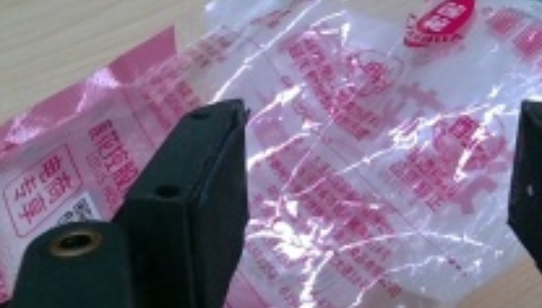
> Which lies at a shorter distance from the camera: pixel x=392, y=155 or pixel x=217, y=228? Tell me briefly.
pixel x=217, y=228
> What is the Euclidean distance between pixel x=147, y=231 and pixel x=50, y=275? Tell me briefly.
Best guess: 13 mm.
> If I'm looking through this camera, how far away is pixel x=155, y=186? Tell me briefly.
I'd estimate 82 mm.
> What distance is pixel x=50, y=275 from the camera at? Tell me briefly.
About 71 mm.
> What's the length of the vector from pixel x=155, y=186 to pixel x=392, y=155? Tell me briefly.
Roughly 97 mm.
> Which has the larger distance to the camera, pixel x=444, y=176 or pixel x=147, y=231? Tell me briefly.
My answer is pixel x=444, y=176.
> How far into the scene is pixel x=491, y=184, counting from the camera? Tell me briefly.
152 mm or so.
